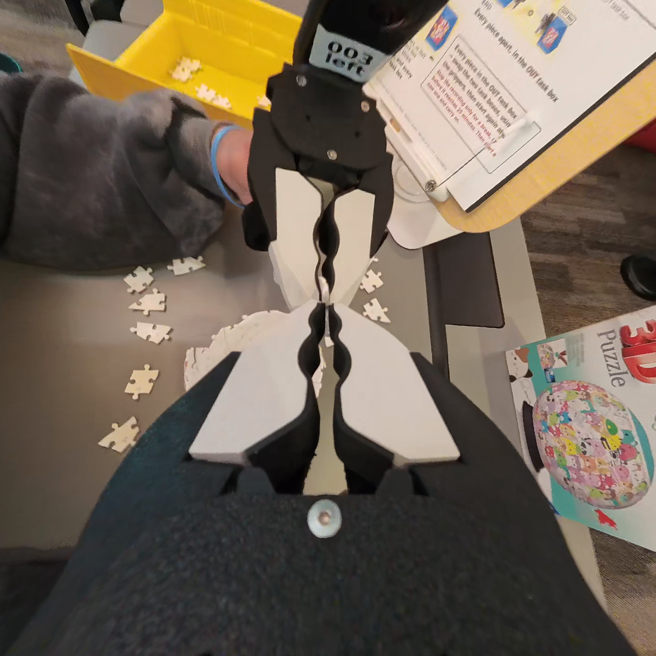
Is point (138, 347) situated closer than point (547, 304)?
Yes

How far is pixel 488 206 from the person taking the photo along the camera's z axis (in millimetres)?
280

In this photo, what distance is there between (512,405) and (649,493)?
150mm

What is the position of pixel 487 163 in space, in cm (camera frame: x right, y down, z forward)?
(15.6, -16.1, 26.9)

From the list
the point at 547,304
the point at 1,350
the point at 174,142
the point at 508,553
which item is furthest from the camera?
the point at 547,304

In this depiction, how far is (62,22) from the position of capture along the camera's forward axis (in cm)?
132.5

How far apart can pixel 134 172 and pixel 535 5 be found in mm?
375

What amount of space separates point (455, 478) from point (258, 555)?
42mm

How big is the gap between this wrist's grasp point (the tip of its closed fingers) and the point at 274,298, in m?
0.244

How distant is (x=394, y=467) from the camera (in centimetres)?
6.3

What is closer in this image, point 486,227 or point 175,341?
point 486,227

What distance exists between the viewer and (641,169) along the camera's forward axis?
1.594 metres

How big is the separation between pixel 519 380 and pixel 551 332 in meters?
1.079

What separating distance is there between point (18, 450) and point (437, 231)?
592 mm

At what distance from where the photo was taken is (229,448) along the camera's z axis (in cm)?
6.4

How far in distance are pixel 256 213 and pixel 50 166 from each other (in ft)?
0.938

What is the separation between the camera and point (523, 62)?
0.237 meters

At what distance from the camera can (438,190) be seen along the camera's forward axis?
0.294 metres

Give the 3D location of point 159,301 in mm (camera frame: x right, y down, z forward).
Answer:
(-215, -33, 352)

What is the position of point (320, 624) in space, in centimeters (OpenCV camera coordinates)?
(-0.1, 4.1, 3.8)

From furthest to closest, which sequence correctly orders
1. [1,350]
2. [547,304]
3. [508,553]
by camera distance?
1. [547,304]
2. [1,350]
3. [508,553]

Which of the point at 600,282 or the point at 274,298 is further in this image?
the point at 600,282

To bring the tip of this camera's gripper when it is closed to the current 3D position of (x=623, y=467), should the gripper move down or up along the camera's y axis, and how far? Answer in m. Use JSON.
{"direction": "down", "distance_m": 0.134}

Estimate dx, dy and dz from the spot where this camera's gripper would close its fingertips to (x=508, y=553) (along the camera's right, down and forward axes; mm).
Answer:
(30, 48, -98)

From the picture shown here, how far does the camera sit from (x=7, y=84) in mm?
262

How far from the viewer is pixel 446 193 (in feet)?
0.979

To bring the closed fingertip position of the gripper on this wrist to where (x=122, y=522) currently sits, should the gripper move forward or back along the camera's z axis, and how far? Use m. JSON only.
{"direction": "back", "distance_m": 0.092}
